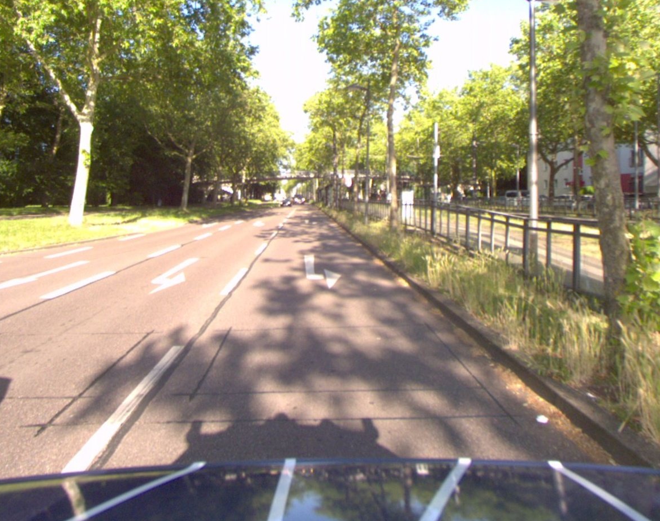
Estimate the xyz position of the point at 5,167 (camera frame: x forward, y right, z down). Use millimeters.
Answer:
(33411, -22646, -6391)

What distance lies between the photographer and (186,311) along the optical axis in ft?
25.6

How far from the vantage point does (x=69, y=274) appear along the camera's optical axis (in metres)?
11.8

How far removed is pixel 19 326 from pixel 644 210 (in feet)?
77.6

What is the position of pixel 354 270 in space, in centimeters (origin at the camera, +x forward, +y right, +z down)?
(1149, 46, 18)

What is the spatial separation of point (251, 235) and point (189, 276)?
11.1 metres

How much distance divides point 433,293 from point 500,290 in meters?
0.94

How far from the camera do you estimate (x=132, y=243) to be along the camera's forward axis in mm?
18800

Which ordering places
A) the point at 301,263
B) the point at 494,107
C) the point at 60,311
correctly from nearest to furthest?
the point at 60,311
the point at 301,263
the point at 494,107

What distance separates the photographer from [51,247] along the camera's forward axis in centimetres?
1688

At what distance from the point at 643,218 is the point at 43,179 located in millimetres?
38118

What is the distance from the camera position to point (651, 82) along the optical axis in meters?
4.29

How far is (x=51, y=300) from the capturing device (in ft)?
28.6

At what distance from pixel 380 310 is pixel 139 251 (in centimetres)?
1129

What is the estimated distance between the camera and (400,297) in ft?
27.9

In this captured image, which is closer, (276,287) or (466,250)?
(276,287)

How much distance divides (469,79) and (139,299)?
3927 centimetres

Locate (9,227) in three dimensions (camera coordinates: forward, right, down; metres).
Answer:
(18.99, -12.54, -1.26)

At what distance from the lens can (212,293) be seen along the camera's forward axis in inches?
361

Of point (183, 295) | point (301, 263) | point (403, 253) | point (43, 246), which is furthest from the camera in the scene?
point (43, 246)

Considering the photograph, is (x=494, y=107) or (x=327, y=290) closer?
(x=327, y=290)

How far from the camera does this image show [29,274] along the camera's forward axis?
11.7 metres
